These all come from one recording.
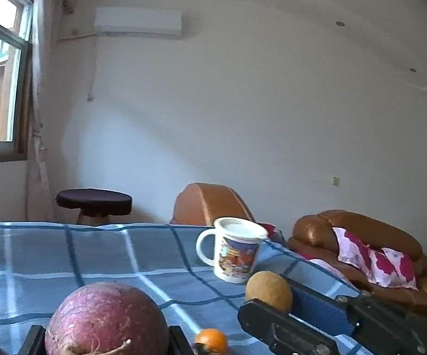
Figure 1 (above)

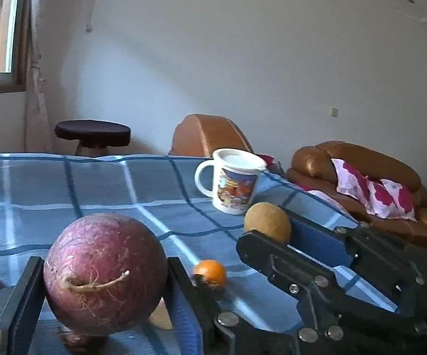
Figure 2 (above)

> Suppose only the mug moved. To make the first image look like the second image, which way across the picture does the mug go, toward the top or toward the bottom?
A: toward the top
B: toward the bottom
A: toward the top
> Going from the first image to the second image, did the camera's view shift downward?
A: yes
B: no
A: yes
